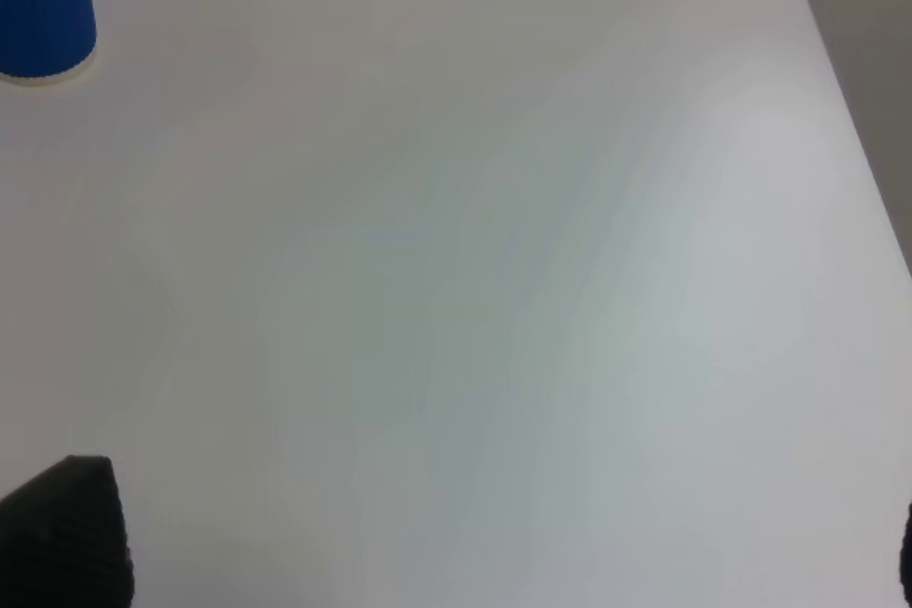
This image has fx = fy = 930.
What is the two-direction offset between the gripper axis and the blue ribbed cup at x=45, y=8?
left by 7.2 in; up by 1.6 in
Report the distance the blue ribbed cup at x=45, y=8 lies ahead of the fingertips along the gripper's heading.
~11.7 in
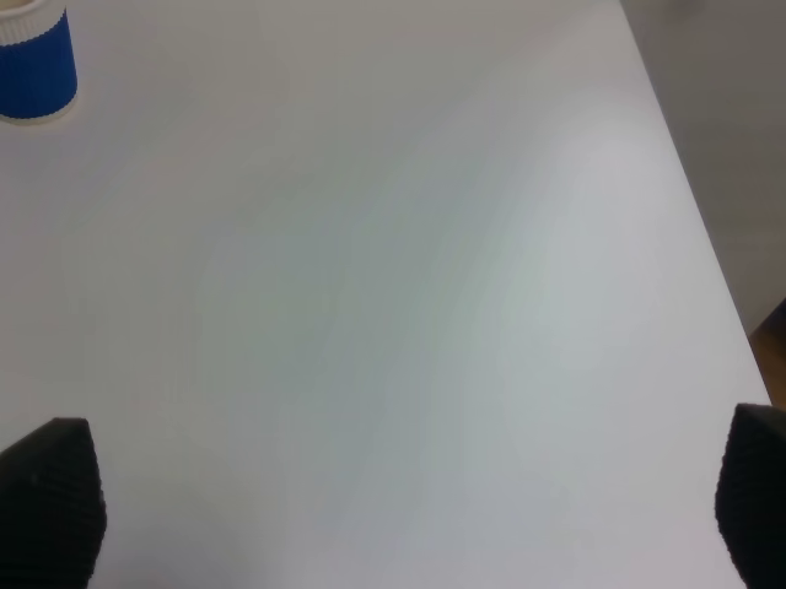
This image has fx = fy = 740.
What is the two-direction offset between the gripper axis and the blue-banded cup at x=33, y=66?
left by 7.3 in; up by 1.5 in
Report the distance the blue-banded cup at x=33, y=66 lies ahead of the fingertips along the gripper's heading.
~11.7 in
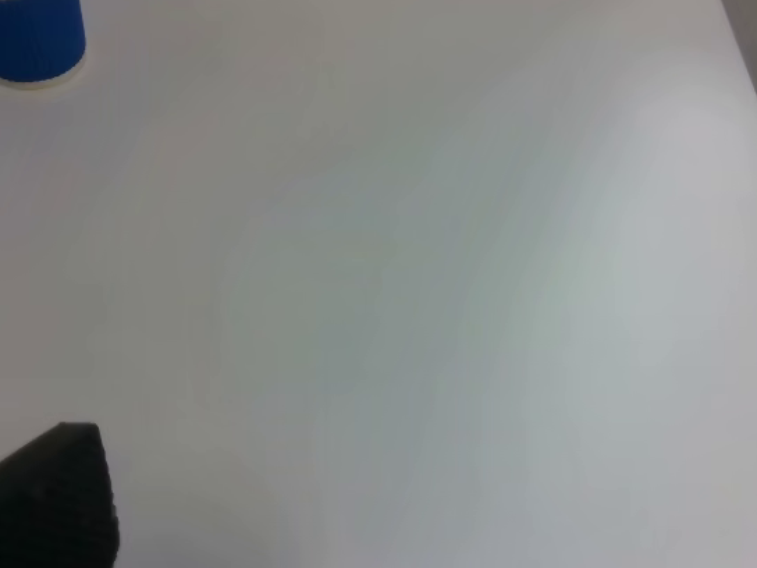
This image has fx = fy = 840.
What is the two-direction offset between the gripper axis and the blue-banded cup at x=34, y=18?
left by 7.3 in; up by 1.6 in
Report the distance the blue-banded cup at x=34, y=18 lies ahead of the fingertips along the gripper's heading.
~11.6 in
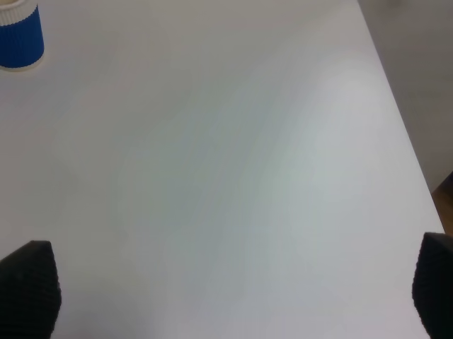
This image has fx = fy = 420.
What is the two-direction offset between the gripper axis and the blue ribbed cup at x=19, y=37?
left by 7.3 in; up by 1.6 in
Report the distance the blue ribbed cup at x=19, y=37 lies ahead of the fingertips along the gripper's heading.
~11.7 in
